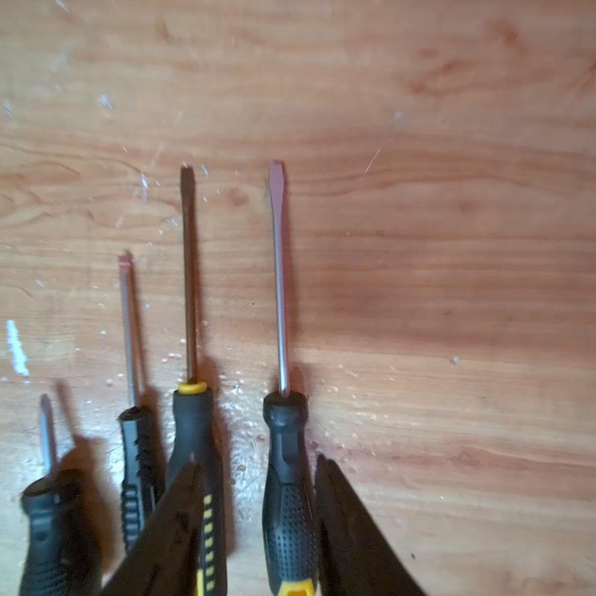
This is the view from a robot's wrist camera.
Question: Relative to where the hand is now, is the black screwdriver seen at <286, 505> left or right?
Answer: right

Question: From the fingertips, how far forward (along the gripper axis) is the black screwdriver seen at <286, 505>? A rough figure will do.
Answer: 3 centimetres

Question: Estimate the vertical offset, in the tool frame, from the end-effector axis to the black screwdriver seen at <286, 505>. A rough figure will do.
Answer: down: 5 centimetres

